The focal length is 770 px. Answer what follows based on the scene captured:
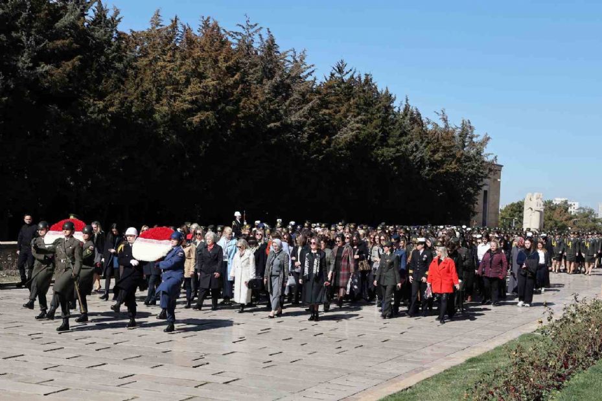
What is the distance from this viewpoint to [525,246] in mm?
21703

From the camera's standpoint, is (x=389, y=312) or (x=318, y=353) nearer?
(x=318, y=353)

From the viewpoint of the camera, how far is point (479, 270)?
2177cm

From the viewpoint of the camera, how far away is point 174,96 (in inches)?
1294

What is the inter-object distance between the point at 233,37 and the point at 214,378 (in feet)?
112

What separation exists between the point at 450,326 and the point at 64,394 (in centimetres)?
1007

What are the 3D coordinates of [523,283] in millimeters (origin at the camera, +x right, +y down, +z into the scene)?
(6201, 2307, 21547)

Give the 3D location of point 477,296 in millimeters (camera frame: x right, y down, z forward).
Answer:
(5568, 3030, 24469)

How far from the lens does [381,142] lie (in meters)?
54.4

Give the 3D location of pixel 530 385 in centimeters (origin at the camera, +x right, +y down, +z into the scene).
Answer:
(249, 200, 840)

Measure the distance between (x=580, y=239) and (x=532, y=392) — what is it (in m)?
32.1

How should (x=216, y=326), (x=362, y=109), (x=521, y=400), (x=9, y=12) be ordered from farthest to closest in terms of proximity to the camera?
1. (x=362, y=109)
2. (x=9, y=12)
3. (x=216, y=326)
4. (x=521, y=400)

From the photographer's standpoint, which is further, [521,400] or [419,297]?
[419,297]

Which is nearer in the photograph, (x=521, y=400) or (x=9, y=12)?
(x=521, y=400)

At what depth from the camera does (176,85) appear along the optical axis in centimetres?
3306

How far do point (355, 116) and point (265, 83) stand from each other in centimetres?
1171

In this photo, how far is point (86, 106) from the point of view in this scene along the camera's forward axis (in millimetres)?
27938

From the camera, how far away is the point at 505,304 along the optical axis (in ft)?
72.5

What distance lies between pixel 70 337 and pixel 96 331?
0.91 m

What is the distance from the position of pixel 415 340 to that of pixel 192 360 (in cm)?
495

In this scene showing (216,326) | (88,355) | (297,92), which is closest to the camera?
(88,355)

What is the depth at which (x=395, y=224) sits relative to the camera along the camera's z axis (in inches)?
2216

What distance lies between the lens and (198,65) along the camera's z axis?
33.8m
